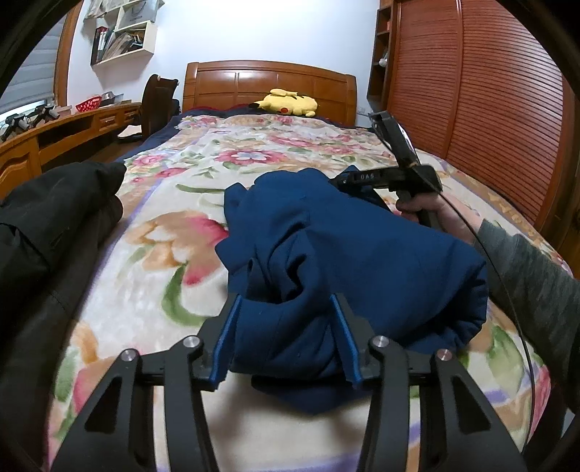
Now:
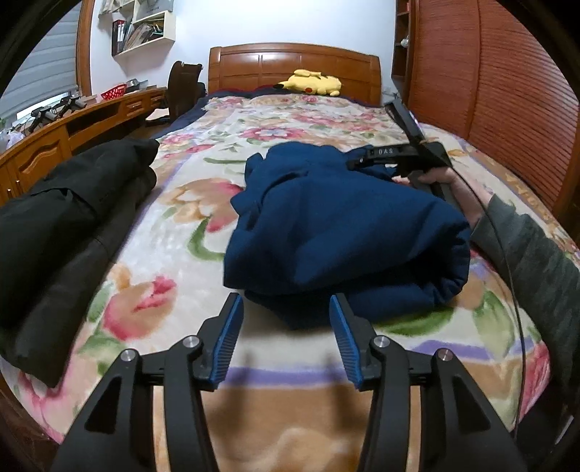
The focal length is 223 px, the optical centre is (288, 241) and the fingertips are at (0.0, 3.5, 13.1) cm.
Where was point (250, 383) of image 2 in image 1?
out of view
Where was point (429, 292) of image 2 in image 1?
[449, 339]
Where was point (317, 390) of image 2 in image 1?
out of view
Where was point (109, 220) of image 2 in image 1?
[65, 268]
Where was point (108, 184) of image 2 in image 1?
[61, 222]
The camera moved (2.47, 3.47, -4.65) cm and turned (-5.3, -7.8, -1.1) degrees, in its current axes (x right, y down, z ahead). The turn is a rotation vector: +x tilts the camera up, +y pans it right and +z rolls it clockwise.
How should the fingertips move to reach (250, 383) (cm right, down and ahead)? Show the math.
Same point in image 1: out of view, so can't triangulate
Depth ≈ 12.1 cm
Right of the camera ≈ -2.4 cm
Down from the camera ≈ 9.1 cm
From the fingertips = (right, down, depth) - fingertips = (-2.4, 9.1, 12.1) - (0.0, 3.5, 13.1) = (-2.4, 5.6, -1.0) cm
Would the fingertips close on that exact spot? no
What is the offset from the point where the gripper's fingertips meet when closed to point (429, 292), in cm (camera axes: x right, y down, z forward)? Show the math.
Same point in image 1: (449, 339)
Lens distortion: too large to triangulate
Depth ≈ 16.3 cm
Right of the camera ≈ 12.3 cm
Down from the camera ≈ 4.4 cm
From the fingertips = (right, down, depth) - fingertips = (12.3, 4.4, 16.3) - (0.0, 3.5, 13.1) = (12.3, 0.9, 3.2) cm
Would the fingertips close on that exact spot? no
